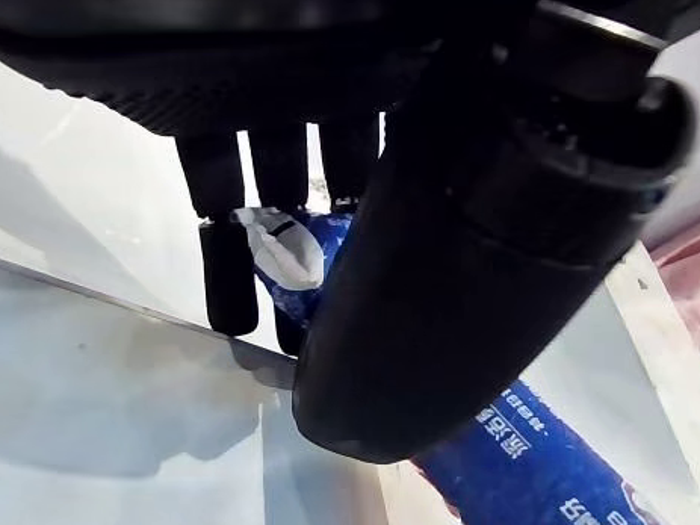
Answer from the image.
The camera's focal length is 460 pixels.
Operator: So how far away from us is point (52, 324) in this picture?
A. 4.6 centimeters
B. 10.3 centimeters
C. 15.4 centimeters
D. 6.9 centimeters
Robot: B
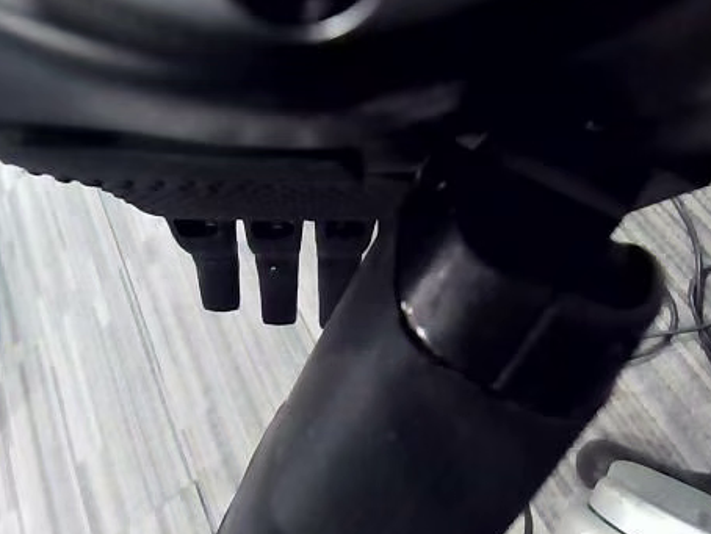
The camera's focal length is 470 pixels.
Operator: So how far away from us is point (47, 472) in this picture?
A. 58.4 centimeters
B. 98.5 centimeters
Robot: B
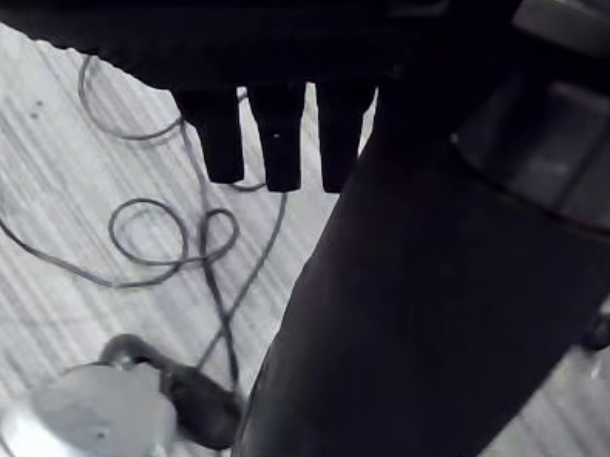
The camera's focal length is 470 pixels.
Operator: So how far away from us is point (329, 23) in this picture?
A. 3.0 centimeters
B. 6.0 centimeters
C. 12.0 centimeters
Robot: B
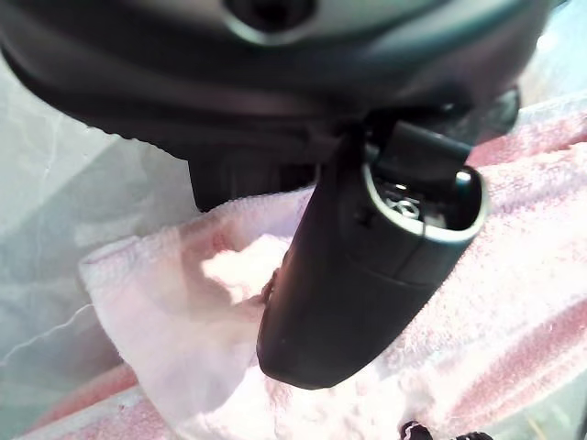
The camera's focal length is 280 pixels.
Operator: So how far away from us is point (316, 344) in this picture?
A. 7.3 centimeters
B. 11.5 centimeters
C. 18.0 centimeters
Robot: A
